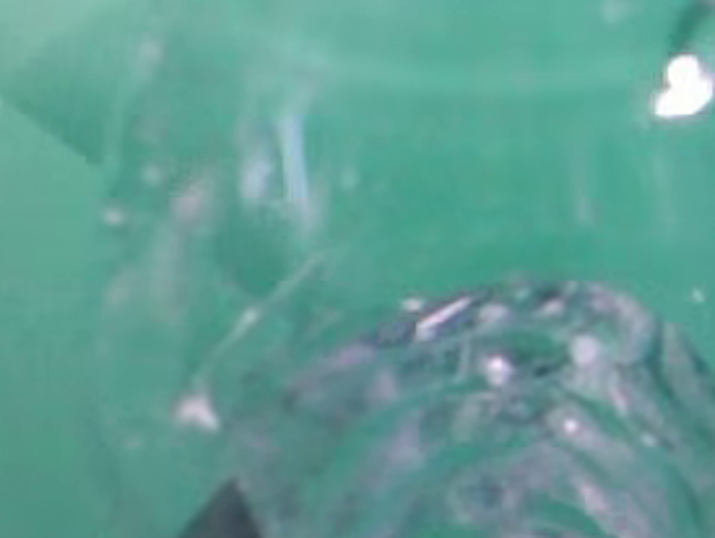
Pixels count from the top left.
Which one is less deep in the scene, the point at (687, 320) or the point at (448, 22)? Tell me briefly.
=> The point at (687, 320), it seems.
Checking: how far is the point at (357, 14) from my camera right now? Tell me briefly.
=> Looks like 0.321 meters.
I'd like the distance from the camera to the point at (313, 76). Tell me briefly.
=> I'd estimate 0.307 meters.
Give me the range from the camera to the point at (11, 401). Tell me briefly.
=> Roughly 0.234 meters from the viewpoint.
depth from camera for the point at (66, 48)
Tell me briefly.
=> Estimated at 0.282 meters.
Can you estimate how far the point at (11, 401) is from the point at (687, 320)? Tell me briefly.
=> The distance is about 0.125 meters.
